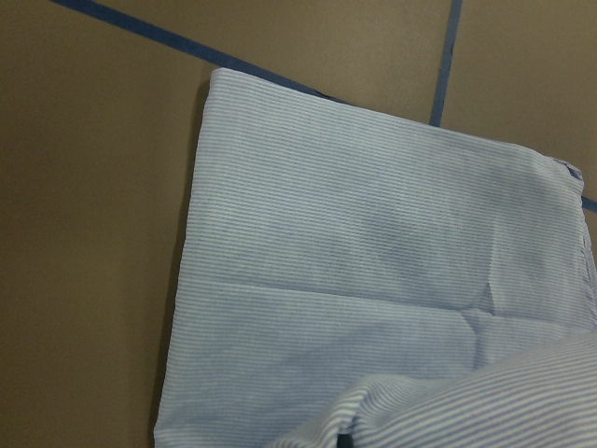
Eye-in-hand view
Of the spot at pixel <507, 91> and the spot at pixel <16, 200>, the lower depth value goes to the spot at pixel <16, 200>.
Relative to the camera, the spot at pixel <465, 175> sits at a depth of 349 millimetres.
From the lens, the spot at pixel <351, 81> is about 327 millimetres away.
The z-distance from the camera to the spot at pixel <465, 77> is 360 millimetres.
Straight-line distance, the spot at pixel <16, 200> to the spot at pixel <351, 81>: 238 millimetres.
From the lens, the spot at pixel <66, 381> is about 257 millimetres away.
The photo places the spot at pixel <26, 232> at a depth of 256 millimetres.
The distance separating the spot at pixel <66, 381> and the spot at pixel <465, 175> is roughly 316 millimetres.
